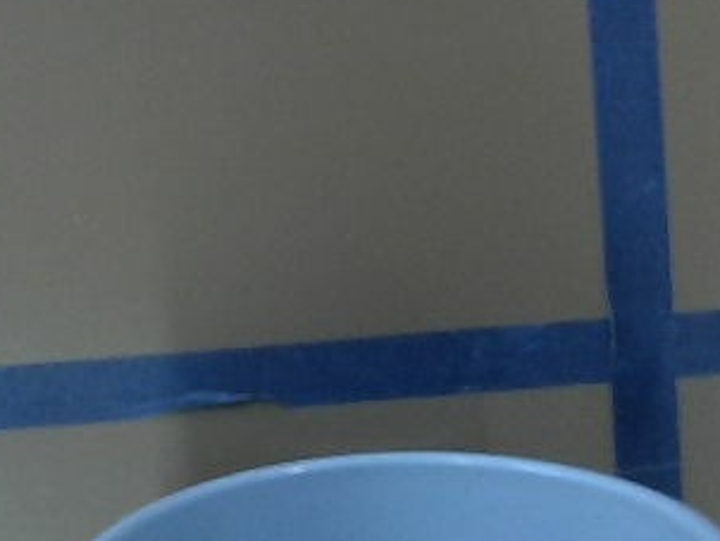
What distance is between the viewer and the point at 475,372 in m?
0.17

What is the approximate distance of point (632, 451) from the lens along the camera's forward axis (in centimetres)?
17.0

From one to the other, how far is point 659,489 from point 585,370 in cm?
2.2

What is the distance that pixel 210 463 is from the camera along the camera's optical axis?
0.546 ft

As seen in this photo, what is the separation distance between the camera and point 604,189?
16.8 centimetres

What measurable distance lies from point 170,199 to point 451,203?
4.2cm

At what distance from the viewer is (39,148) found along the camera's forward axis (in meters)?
0.16

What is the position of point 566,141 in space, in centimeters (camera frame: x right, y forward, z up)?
(3.0, 16.7, 1.9)

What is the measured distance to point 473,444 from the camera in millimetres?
169

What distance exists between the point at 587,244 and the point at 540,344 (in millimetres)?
16

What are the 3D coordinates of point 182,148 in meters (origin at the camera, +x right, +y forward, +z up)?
(-0.026, 0.164, 0.018)

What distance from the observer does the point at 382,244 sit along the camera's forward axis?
0.17m

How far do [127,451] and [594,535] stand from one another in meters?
0.07

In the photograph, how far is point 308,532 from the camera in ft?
0.53

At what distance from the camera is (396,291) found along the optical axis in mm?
167

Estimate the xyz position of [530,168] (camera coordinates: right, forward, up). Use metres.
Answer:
(0.025, 0.167, 0.015)

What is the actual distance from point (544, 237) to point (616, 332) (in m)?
0.02

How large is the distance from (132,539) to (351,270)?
0.168ft
